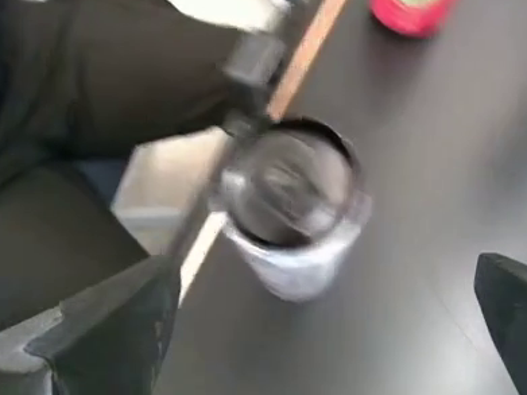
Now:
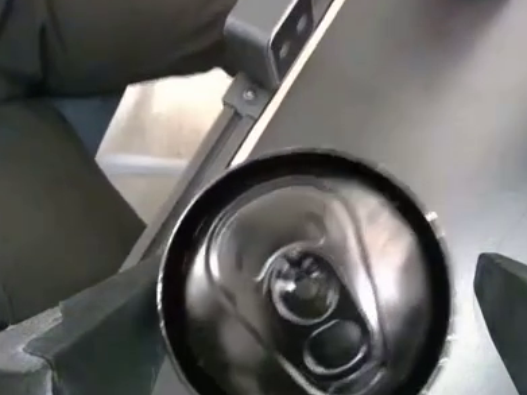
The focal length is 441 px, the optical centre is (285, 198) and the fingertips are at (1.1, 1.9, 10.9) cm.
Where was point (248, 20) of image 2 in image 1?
[241, 71]
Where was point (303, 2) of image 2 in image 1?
[282, 60]
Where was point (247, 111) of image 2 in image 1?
[243, 136]
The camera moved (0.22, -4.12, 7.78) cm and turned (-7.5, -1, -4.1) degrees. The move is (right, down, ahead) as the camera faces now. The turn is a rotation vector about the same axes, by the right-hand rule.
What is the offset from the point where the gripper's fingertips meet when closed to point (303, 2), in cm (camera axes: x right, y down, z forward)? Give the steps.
In image 1: (282, 60)
Lens distortion: small, but the point shifts too little to triangulate reliably
Depth by eye ≈ 22.0 cm
Right of the camera = (x - centre x) × depth / focal length = (303 - 285) × 22.0 / 441 = 0.9 cm
Down from the camera = (y - centre y) × depth / focal length = (2 - 198) × 22.0 / 441 = -9.8 cm
Offset = (right, down, depth) - fingertips = (0.9, -9.8, 22.0) - (1.1, 1.9, 10.9) = (-0.2, -11.7, 11.1) cm
Is that point where the fingertips would close? no
